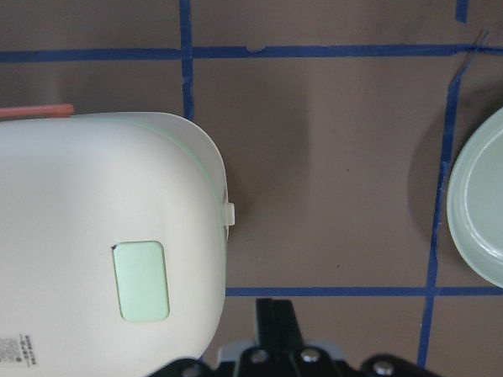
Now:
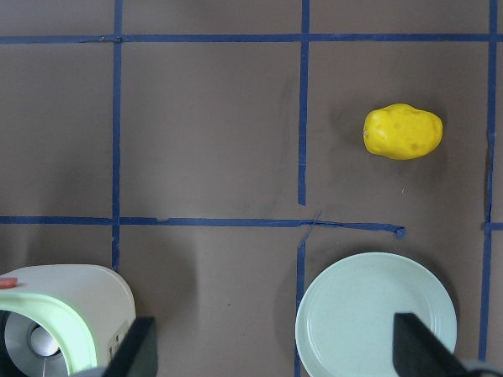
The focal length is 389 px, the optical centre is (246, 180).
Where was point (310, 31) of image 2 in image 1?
out of view
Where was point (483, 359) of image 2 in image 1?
out of view
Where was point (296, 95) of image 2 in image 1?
out of view
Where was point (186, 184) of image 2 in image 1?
out of view
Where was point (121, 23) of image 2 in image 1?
out of view
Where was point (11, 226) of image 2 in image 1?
[31, 66]
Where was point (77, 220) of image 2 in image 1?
[130, 53]
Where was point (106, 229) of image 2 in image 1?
[173, 65]
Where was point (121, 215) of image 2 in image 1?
[194, 43]
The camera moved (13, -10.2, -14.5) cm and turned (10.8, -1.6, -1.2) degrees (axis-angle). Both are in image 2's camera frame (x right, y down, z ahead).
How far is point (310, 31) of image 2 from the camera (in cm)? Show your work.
Same point in image 1: out of view, so can't triangulate
Depth: about 49.3 cm
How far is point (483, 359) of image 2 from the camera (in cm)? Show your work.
Same point in image 1: out of view, so can't triangulate
Depth: about 49.8 cm
